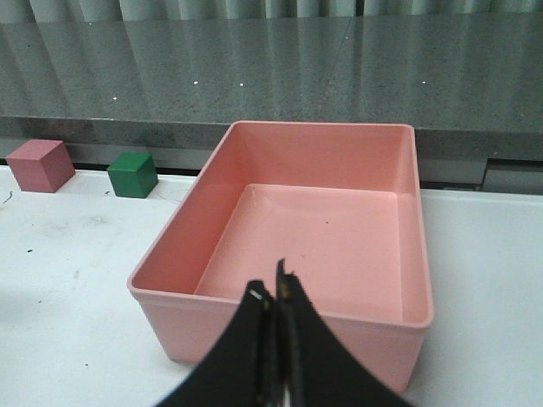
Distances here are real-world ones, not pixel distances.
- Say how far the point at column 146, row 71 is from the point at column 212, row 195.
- A straight line from the point at column 146, row 71 to the point at column 212, row 195 would be 42.8 centimeters long.
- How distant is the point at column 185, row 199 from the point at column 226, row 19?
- As the crow flies, the point at column 226, row 19 to the point at column 185, row 199 is 84.7 centimeters.
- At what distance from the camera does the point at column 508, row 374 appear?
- The point at column 508, row 374 is at a depth of 37.6 centimeters.
